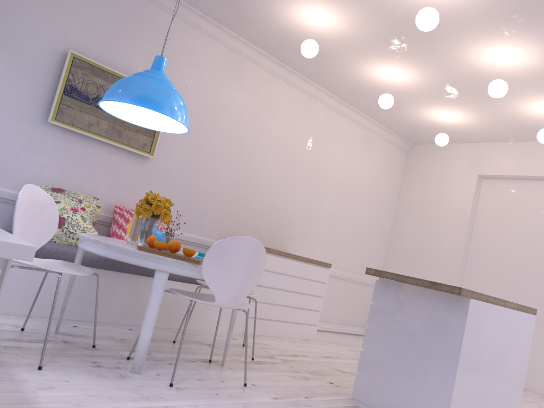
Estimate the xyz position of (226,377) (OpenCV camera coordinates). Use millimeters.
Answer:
(-273, 1042, 2829)

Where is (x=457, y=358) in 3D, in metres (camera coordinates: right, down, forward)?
(1.04, 0.87, 2.65)

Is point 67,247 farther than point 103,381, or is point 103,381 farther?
point 67,247

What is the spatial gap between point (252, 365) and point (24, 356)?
150 cm

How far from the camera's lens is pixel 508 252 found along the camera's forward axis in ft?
19.4

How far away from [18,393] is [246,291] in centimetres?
123

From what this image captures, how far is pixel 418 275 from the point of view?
658 centimetres

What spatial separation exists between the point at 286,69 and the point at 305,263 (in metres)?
2.24

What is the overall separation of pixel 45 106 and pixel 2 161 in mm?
556

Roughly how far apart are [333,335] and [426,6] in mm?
4019

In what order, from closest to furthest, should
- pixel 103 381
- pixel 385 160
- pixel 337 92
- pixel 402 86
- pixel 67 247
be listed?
pixel 103 381 → pixel 67 247 → pixel 402 86 → pixel 337 92 → pixel 385 160

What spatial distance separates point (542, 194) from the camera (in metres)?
5.79

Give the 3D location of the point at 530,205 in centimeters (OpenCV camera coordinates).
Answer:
(322, 2, 586)

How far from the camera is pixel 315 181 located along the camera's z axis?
19.5ft

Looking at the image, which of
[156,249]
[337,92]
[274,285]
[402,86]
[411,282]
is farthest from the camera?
[337,92]

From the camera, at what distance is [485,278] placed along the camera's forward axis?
19.8 feet

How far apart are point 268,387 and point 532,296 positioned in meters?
4.17

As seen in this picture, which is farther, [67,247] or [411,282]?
[67,247]

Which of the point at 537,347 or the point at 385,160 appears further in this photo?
the point at 385,160

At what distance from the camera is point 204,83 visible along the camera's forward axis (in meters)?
4.79

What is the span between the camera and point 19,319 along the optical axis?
3029 millimetres

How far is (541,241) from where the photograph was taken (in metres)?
5.67

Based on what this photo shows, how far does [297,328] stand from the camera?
4932 mm
